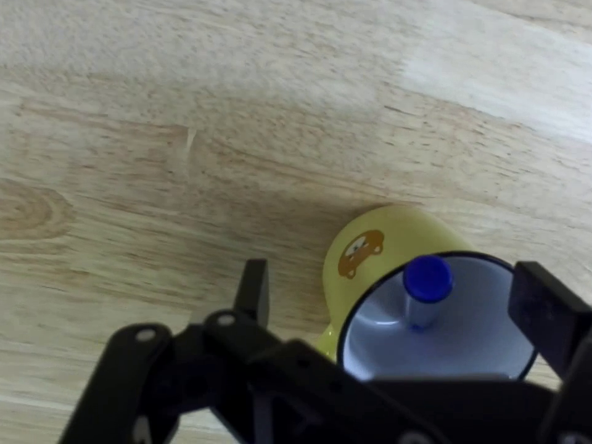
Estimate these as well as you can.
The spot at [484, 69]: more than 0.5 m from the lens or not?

no

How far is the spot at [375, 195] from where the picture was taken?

It's 0.267 m away.

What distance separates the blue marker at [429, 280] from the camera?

Close to 0.186 m.

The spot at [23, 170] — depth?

Approximately 0.243 m.

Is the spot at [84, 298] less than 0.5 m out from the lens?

yes

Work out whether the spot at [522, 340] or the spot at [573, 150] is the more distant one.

Probably the spot at [573, 150].

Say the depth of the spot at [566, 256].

Looks like 0.294 m.

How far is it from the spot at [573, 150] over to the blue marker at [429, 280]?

~0.155 m

